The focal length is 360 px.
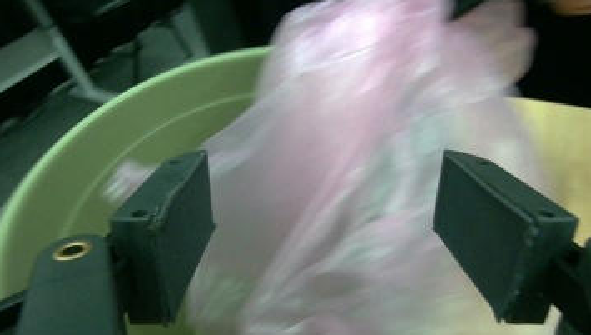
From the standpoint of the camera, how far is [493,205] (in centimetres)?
8.2

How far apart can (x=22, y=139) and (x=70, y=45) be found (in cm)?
53.1

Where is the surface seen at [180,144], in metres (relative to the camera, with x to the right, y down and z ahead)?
(-0.082, -0.017, 0.258)

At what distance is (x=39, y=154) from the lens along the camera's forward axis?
64.12 inches

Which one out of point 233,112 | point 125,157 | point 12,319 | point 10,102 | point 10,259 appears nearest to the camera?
point 12,319

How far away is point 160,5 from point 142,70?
464 millimetres

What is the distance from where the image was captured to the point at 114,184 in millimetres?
228

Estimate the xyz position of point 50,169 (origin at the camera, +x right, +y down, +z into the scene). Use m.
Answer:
(-0.131, 0.001, 0.192)

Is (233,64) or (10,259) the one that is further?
(233,64)

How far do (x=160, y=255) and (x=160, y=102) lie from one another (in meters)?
0.192

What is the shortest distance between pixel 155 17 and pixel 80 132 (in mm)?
2268

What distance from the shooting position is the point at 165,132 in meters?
0.250

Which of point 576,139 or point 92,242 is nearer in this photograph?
point 92,242

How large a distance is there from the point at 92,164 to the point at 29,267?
7.1 cm

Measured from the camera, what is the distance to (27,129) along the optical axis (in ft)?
5.831

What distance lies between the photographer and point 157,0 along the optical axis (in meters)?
2.132

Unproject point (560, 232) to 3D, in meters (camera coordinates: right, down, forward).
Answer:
(0.053, 0.013, 0.071)

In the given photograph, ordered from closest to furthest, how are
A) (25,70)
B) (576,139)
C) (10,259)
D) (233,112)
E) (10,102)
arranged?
(10,259) < (233,112) < (576,139) < (25,70) < (10,102)

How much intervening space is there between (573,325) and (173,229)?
0.267 feet

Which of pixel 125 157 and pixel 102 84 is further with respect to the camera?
pixel 102 84

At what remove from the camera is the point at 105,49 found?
2.024 meters

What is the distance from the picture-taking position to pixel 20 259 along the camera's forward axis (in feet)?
0.525

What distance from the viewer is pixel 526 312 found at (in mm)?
77
